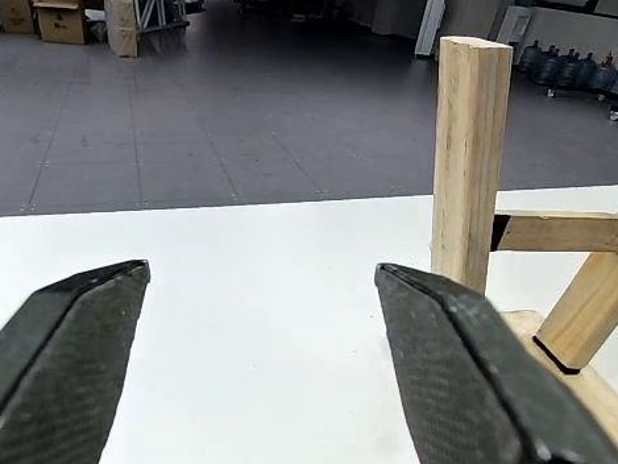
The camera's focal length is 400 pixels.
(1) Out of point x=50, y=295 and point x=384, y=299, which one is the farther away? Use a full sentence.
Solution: In terms of distance to the camera, between point x=50, y=295 and point x=384, y=299 the larger belongs to point x=384, y=299.
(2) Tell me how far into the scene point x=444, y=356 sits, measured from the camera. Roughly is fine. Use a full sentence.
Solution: The image puts point x=444, y=356 at a depth of 7 cm.
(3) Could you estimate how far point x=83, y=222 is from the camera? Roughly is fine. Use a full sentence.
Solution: The camera is separated from point x=83, y=222 by 43 cm.
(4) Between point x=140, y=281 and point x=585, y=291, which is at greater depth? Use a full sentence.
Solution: Between point x=140, y=281 and point x=585, y=291, the more distant from the lens is point x=585, y=291.
